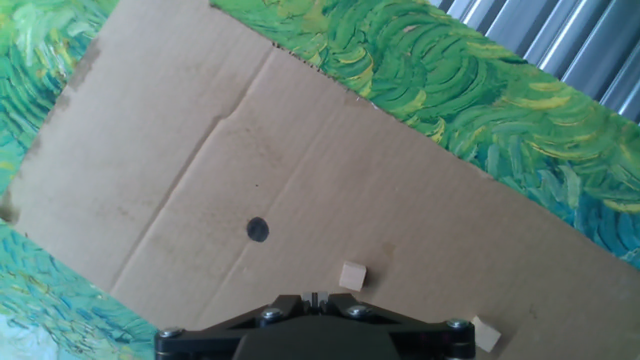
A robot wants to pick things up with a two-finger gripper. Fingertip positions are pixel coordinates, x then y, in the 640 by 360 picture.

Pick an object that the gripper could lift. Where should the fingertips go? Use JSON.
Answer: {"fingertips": [[330, 267], [374, 279]]}

